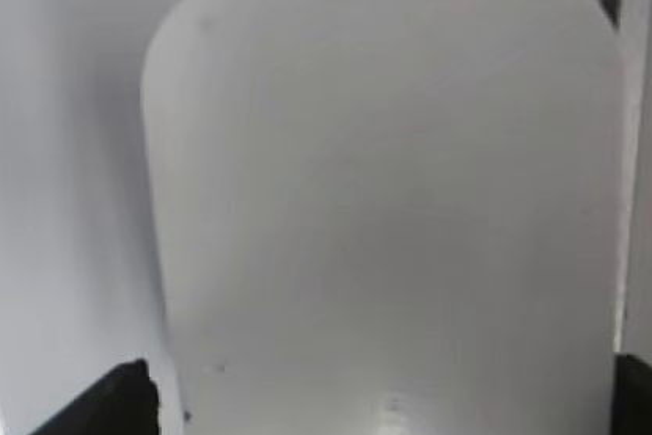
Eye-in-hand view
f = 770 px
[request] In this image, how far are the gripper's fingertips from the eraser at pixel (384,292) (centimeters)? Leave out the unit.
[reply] 2.9
